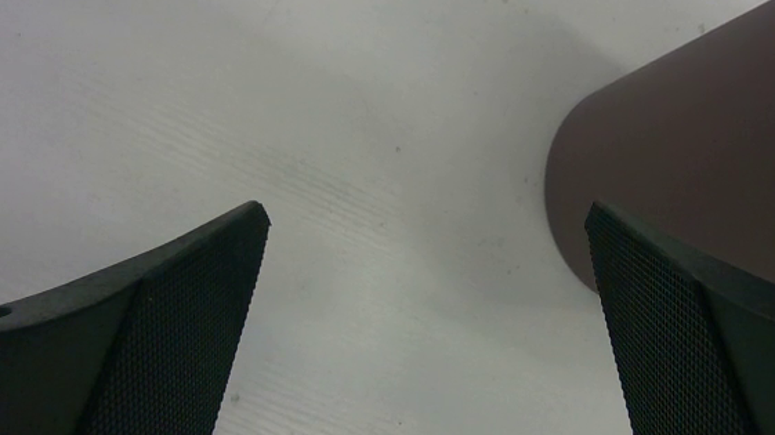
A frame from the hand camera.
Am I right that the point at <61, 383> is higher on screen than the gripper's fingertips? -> No.
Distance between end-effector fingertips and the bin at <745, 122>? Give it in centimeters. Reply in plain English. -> The distance separating the bin at <745, 122> from the fingertips is 14 cm.
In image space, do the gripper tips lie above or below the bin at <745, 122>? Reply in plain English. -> The gripper tips appear below the bin at <745, 122> in the camera image.
